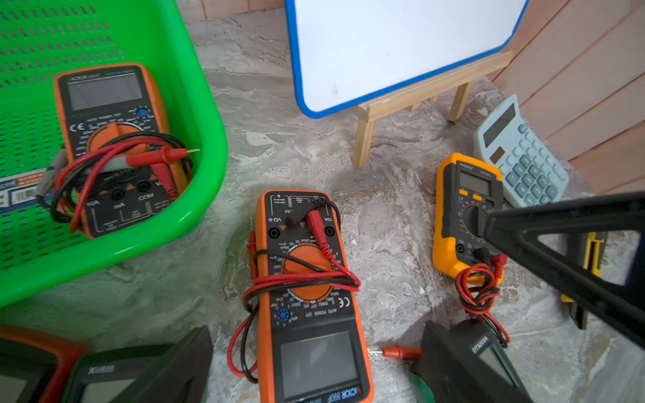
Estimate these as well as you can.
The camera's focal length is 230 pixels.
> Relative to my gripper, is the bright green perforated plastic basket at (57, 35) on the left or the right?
Left
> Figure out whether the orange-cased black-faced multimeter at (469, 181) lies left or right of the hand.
Right
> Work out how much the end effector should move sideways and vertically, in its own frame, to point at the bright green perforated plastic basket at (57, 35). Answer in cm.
Left by 24.6 centimetres, up by 12.7 centimetres
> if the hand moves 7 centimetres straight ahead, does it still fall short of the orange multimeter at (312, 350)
No
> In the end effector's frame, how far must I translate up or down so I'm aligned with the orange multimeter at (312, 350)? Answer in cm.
Down by 7.0 centimetres
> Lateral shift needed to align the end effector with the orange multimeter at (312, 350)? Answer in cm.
Left by 0.3 centimetres
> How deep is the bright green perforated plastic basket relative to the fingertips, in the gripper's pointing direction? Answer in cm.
19.7 centimetres
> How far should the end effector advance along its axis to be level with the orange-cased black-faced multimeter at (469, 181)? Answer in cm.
18.8 centimetres
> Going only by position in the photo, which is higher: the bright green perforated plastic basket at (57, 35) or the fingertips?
The bright green perforated plastic basket at (57, 35)
